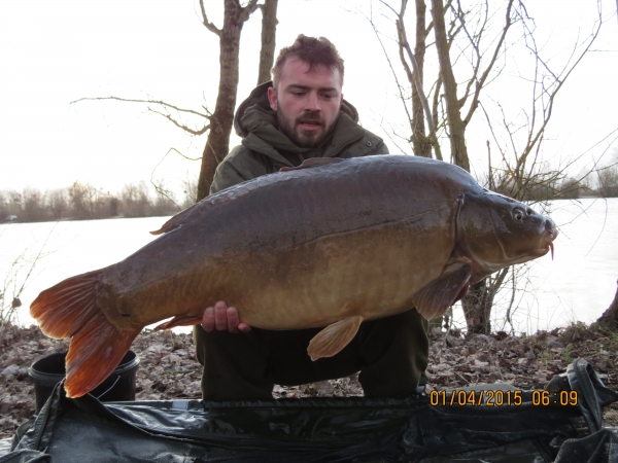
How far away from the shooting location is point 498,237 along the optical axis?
159 cm

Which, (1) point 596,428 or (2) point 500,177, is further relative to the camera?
(2) point 500,177

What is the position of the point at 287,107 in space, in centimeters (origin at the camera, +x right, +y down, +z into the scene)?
(-10, -59, 235)

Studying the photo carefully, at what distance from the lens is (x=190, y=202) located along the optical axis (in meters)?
4.98

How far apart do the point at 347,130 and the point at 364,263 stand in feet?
3.15

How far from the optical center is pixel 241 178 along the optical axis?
221 centimetres

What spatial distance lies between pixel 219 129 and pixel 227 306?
320cm

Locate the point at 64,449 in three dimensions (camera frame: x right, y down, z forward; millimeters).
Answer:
(-716, 637, 1442)

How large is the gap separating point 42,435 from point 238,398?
2.13 feet

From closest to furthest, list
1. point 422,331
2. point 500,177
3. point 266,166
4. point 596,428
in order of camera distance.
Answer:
point 596,428 < point 422,331 < point 266,166 < point 500,177

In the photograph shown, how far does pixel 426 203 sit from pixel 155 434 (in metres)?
1.14

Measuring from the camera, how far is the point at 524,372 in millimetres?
2812

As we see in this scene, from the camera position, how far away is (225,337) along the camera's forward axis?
6.10ft

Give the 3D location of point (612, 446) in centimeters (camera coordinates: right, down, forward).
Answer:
(71, 51, 116)

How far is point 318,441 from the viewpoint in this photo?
159 centimetres

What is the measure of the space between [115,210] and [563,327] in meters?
10.7

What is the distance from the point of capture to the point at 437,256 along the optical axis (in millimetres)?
1556

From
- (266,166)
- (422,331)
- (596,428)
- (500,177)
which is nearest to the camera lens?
(596,428)

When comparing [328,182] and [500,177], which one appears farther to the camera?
[500,177]

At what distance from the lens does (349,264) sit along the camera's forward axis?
1.51 meters

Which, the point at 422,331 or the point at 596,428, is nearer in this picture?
the point at 596,428

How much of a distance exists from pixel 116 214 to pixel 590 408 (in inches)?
486

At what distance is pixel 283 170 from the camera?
1660mm
